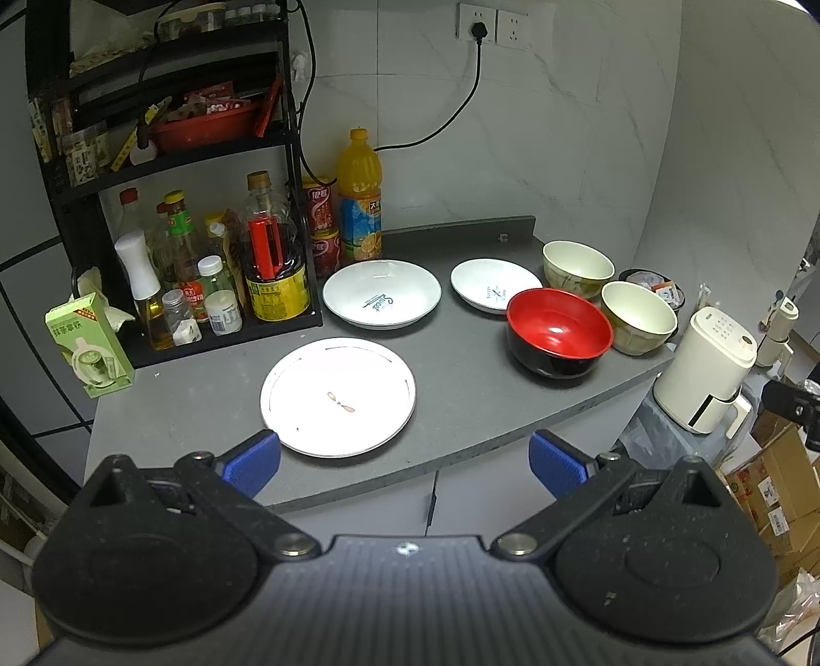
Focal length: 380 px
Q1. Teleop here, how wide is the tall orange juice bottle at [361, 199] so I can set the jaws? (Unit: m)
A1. Somewhere near 0.074 meters.

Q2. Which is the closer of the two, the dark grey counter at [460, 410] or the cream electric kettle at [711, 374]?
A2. Going with the dark grey counter.

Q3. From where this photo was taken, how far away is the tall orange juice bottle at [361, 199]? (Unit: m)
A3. Its depth is about 0.627 meters.

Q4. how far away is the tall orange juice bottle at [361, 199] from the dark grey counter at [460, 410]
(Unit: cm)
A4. About 39.6 centimeters, straight-line.

